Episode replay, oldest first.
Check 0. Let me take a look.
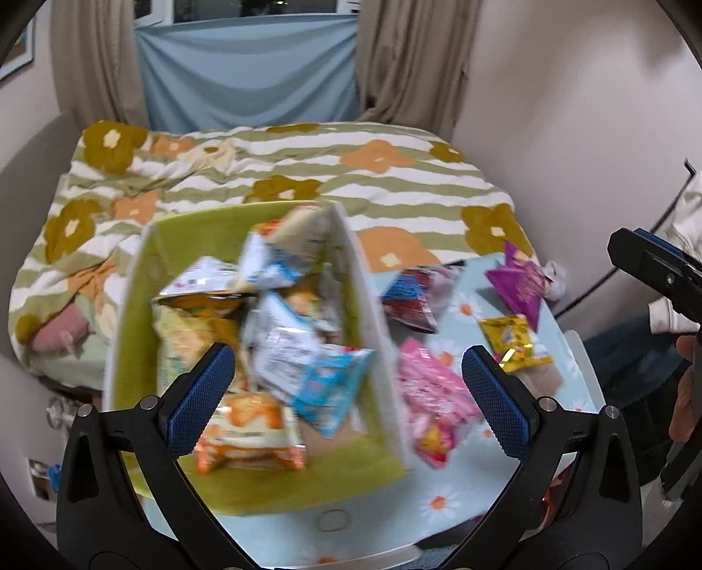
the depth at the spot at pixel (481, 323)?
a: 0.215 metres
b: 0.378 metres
b: 0.378 metres
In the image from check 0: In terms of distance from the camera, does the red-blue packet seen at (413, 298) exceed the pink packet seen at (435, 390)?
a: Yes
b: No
a: Yes
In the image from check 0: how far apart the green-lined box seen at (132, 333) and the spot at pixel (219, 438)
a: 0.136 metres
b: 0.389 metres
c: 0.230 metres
a: 0.136 metres
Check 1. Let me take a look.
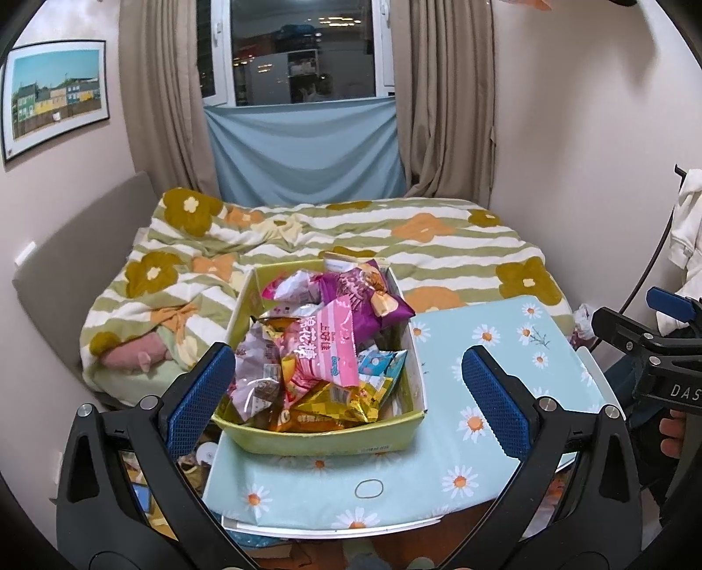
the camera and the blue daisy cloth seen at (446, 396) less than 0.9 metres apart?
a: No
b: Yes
b: Yes
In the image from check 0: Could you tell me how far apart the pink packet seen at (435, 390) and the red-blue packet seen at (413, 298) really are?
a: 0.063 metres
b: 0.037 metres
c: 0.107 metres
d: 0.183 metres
c: 0.107 metres
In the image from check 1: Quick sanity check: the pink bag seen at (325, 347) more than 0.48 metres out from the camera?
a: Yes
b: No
b: No
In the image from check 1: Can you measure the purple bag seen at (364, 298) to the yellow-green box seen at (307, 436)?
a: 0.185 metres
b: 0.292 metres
a: 0.185 metres
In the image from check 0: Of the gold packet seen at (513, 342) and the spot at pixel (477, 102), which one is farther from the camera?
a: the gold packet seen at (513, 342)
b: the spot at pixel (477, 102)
b: the spot at pixel (477, 102)
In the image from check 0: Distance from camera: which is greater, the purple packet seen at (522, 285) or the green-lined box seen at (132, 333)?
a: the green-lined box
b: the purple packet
b: the purple packet
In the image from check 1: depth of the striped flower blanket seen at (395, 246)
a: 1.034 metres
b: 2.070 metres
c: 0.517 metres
a: 1.034 metres
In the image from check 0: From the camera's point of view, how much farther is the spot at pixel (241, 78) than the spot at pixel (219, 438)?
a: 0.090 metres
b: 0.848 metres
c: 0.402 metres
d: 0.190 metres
b: 0.848 metres
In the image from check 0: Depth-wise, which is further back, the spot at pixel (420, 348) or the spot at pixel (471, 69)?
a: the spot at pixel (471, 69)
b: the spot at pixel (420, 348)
a: the spot at pixel (471, 69)
